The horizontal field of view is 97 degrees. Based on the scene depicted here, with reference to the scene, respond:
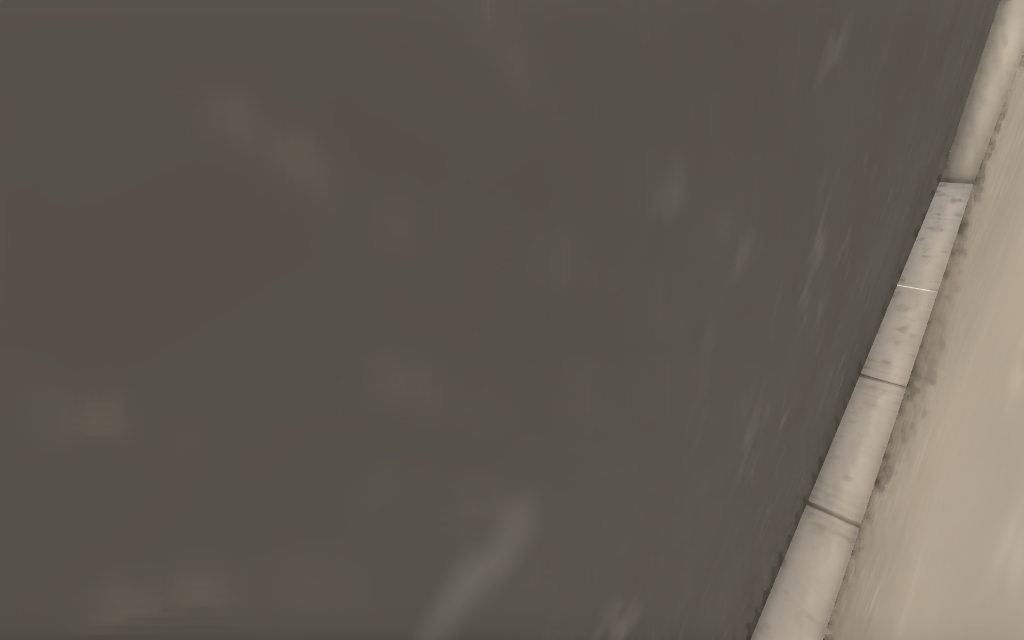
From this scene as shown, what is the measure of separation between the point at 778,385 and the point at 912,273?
1.604 meters

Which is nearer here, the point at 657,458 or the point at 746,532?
the point at 657,458

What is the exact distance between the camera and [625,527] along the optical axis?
188mm

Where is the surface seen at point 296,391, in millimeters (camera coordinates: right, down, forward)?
(-32, 11, 67)

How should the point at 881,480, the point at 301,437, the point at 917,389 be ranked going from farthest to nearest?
the point at 881,480, the point at 917,389, the point at 301,437

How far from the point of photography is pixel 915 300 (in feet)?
4.640

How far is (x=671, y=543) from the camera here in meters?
0.249

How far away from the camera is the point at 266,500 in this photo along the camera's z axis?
0.068 m

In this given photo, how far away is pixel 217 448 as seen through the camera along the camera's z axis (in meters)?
0.061

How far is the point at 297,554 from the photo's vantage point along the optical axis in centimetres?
7.5

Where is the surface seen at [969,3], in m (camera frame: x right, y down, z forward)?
(0.705, -0.488, 0.703)

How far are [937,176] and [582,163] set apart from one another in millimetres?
2075

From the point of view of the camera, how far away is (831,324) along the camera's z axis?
506 millimetres

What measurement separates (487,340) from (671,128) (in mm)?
83

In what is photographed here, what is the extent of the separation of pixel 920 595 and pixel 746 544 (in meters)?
0.284

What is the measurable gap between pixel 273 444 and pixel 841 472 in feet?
4.392

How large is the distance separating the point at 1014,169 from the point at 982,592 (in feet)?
1.858

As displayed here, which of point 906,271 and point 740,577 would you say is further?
point 906,271

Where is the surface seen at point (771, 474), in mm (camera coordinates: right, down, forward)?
(268, 160, 472)

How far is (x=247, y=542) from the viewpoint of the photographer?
68 millimetres

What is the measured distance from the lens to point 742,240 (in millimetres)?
200

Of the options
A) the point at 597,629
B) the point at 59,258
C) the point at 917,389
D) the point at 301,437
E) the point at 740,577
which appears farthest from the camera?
the point at 917,389

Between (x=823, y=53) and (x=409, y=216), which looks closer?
(x=409, y=216)
